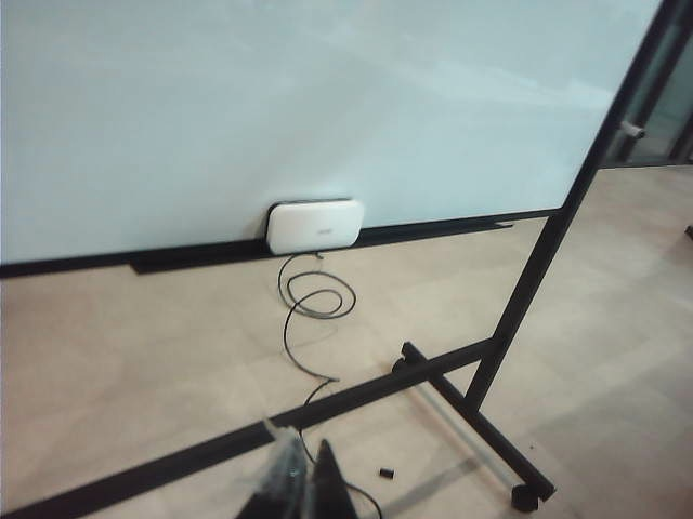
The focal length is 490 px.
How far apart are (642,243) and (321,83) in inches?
115.16

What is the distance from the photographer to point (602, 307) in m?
2.12

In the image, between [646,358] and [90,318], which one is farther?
[646,358]

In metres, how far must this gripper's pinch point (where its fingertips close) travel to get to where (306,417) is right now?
0.81

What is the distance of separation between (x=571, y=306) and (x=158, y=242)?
6.241 feet

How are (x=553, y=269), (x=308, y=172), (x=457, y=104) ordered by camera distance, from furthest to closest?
(x=553, y=269), (x=457, y=104), (x=308, y=172)

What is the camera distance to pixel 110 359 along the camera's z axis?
4.249ft

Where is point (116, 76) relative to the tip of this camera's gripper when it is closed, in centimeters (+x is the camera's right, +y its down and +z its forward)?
(-19.6, -19.6, 32.9)

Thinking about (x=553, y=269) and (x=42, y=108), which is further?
(x=553, y=269)

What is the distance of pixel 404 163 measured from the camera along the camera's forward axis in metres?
0.67

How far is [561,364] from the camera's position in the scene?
66.38 inches

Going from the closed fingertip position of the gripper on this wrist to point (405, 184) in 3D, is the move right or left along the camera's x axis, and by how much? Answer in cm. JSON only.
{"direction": "right", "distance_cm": 7.9}

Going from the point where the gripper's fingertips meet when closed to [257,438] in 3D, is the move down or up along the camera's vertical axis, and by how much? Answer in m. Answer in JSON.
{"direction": "down", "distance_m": 0.252}

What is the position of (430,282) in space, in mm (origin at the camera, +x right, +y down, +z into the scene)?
(303, 89, 1992)

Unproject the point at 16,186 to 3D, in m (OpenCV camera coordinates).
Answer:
(-0.292, -0.064, 0.425)

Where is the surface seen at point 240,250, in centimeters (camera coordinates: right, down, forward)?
(-13.5, -1.2, 57.7)

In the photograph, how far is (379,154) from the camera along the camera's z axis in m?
0.63

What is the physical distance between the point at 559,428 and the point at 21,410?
1.38 meters

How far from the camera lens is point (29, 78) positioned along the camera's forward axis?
15.37 inches

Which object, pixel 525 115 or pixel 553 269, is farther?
pixel 553 269

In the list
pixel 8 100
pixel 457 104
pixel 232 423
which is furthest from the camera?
pixel 232 423

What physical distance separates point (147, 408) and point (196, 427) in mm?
130

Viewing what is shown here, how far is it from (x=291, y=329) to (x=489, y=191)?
91.4cm

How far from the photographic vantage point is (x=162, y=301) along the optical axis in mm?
1539

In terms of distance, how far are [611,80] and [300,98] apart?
597 millimetres

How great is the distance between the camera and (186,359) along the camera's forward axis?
134.8cm

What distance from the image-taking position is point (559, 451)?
4.402 feet
